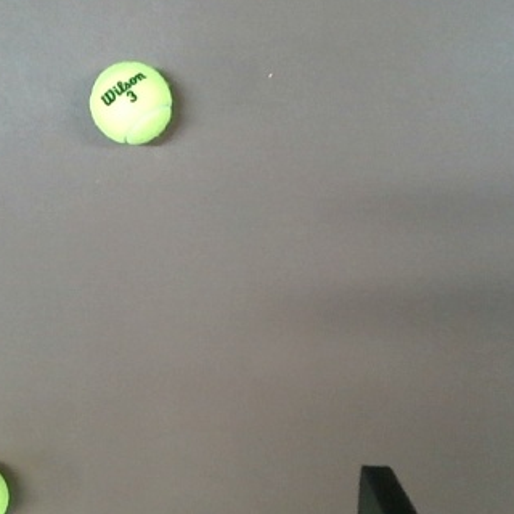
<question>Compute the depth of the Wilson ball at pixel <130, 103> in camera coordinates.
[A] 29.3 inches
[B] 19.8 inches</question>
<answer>[B] 19.8 inches</answer>
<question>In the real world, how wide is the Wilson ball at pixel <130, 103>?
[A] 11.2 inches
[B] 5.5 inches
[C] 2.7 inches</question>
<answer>[C] 2.7 inches</answer>
